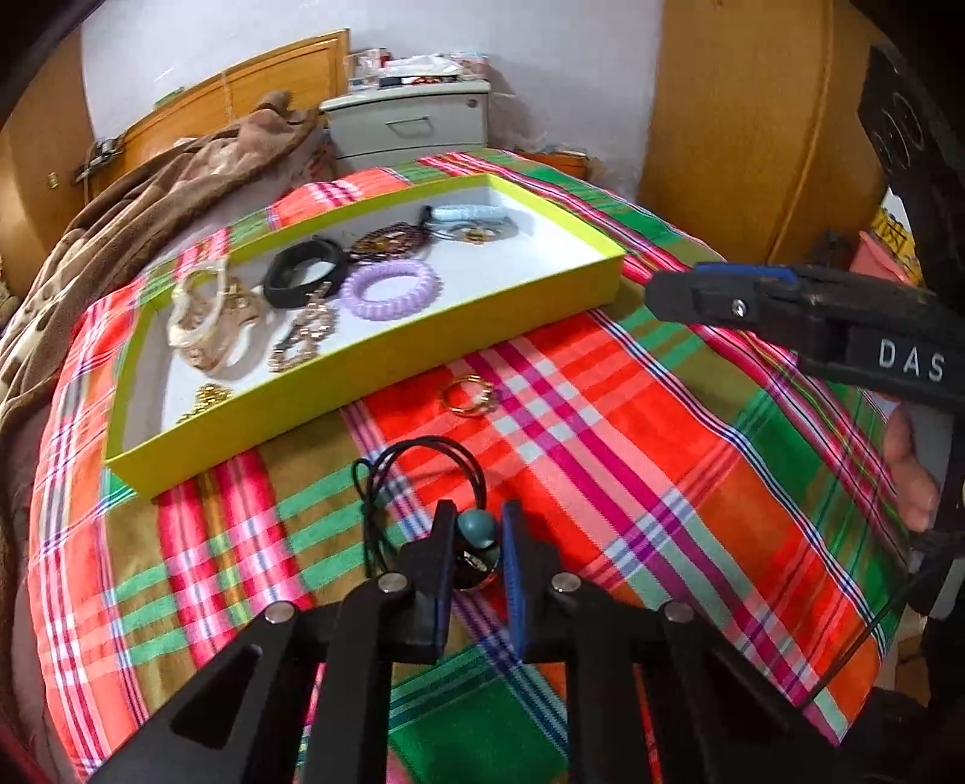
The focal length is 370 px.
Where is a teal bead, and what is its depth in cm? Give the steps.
Pixel: (477, 526)
Edges: (472, 509), (485, 547)
Size in the image = sqrt((485 - 472)^2 + (547 - 509)^2) = 40 px
Physical size: about 1.2 cm
Distance from the camera = focal length * physical size / size in the image = 370 * 1.2 / 40 = 11.1 cm
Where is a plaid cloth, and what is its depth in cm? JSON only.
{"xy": [681, 464], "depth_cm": 13.7}
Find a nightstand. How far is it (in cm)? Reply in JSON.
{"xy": [390, 126], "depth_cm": 66.7}
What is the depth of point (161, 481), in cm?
12.2
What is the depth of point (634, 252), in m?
0.236
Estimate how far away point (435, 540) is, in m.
0.095
